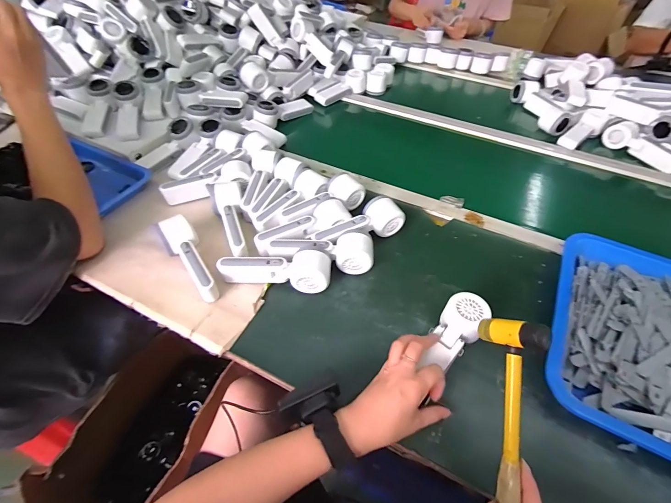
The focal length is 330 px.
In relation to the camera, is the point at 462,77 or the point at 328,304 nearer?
the point at 328,304

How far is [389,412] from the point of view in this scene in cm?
36.0

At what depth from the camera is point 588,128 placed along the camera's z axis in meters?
0.84

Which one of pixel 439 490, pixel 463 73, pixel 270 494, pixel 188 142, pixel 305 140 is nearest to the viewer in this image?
pixel 270 494

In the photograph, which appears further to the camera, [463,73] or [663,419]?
[463,73]

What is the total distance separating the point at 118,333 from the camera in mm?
687

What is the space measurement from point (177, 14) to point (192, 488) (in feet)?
3.60

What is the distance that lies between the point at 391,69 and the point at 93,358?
105.1 centimetres

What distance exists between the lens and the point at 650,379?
0.41 metres

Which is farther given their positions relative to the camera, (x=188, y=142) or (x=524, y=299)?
(x=188, y=142)

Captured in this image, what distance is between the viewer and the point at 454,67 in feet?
3.73

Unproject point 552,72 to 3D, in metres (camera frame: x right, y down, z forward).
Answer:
(0.710, -0.587, 1.085)

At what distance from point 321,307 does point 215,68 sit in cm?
74.1

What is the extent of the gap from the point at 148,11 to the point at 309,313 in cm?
93.4

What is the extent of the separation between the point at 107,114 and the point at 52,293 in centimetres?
45.1

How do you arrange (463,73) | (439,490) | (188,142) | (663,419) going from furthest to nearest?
(463,73) → (439,490) → (188,142) → (663,419)

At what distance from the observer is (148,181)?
26.11 inches

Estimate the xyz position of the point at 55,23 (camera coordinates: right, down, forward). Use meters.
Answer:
(-0.733, -0.597, 0.864)

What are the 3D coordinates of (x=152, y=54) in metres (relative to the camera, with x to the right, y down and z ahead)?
(-0.479, -0.516, 0.864)

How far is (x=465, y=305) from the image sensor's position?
0.46 m

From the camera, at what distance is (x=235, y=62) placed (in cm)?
90.1

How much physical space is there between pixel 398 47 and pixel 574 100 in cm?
57.8

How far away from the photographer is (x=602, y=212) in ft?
4.50
